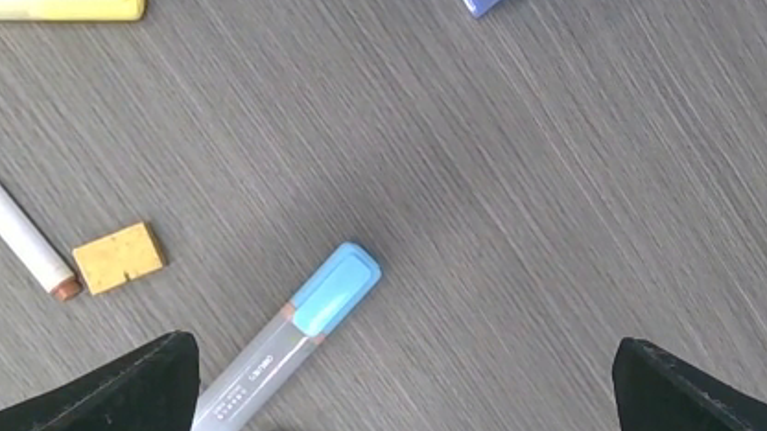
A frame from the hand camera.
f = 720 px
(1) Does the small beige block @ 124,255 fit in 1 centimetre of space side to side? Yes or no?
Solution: no
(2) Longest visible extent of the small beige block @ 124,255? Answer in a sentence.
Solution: That's around 3.3 centimetres.
